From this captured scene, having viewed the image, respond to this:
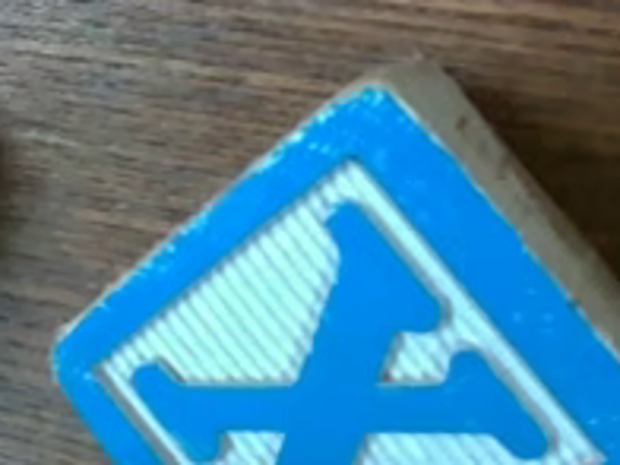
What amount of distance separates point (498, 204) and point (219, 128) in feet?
0.129

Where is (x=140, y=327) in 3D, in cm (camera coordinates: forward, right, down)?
(6.5, -1.1, 0.6)

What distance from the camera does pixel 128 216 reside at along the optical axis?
0.097 m

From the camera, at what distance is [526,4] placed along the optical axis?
0.086 m

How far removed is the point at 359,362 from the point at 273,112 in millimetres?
36

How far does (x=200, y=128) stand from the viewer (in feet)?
0.308

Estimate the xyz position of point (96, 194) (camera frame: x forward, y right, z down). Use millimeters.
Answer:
(97, -21, -4)

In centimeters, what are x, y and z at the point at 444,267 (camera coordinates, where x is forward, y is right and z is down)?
(6.0, 0.7, 0.2)

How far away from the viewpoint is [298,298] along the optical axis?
0.062 m

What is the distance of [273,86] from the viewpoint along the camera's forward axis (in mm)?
92

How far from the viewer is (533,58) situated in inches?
3.43

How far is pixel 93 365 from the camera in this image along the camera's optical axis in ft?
0.218

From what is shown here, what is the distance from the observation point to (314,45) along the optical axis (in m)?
0.090

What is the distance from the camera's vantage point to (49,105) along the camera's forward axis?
0.096 meters

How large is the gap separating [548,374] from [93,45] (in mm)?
54
